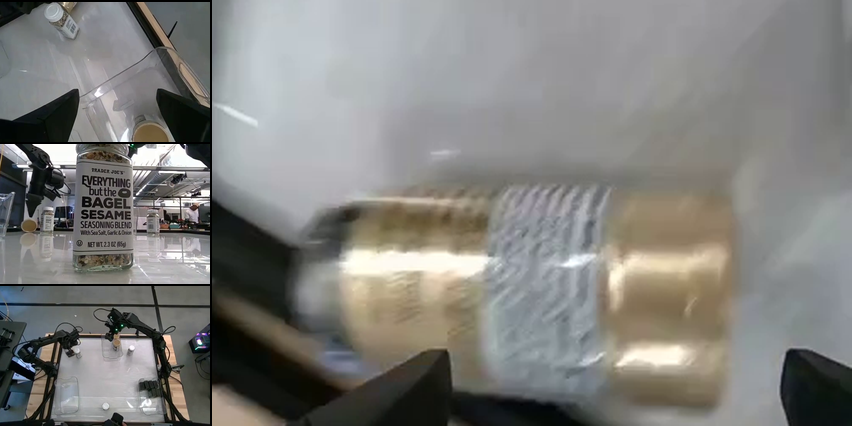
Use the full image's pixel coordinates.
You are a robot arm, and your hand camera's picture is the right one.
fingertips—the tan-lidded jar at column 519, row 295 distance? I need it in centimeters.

3.3

